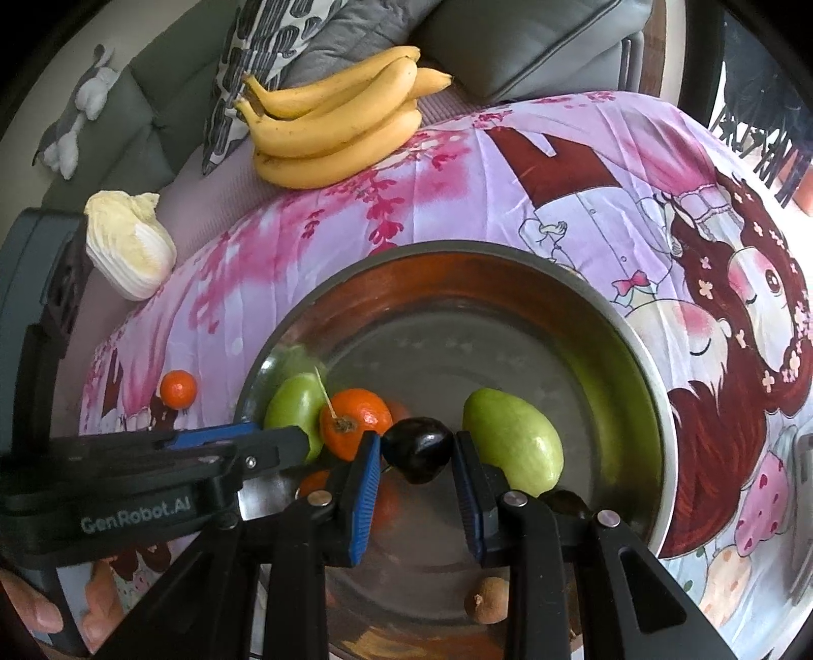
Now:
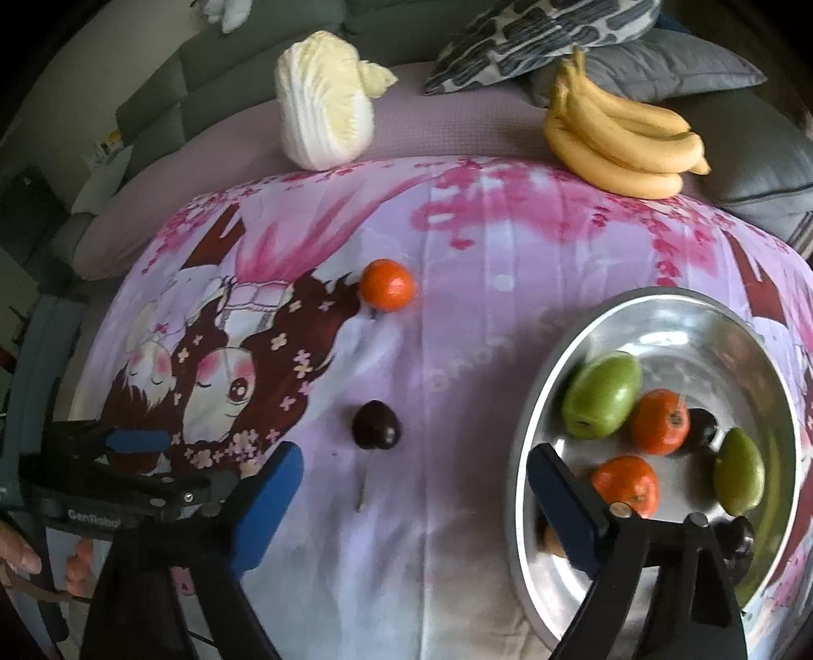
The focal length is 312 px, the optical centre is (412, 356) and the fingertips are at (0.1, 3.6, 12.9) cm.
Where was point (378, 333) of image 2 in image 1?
[188, 424]
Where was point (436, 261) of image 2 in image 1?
[203, 350]
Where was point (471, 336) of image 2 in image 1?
[223, 404]
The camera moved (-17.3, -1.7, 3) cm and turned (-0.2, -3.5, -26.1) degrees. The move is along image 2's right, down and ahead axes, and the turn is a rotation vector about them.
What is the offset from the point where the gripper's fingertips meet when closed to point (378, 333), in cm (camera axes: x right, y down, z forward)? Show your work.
Same point in image 1: (188, 424)
Lens distortion: too large to triangulate
Estimated depth ≈ 20.5 cm
Right of the camera = (x - centre x) · depth / focal length = (378 - 412) · 20.5 / 312 = -2.2 cm
Down from the camera = (y - centre y) · depth / focal length = (333 - 356) · 20.5 / 312 = -1.5 cm
Offset = (right, down, depth) - fingertips = (-2.2, -1.5, 20.5) - (0.1, 3.6, 12.9) = (-2.3, -5.1, 7.6) cm
Is that point where the fingertips would close? no
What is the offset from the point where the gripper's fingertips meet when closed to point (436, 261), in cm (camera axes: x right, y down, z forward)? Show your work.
Same point in image 1: (203, 350)
Lens distortion: too large to triangulate
Estimated depth ≈ 22.0 cm
Right of the camera ≈ 1.7 cm
Down from the camera ≈ -6.9 cm
Offset = (right, down, depth) - fingertips = (1.7, -6.9, 22.0) - (0.1, 3.6, 12.9) = (1.6, -10.5, 9.1) cm
Is that point where the fingertips would close? no
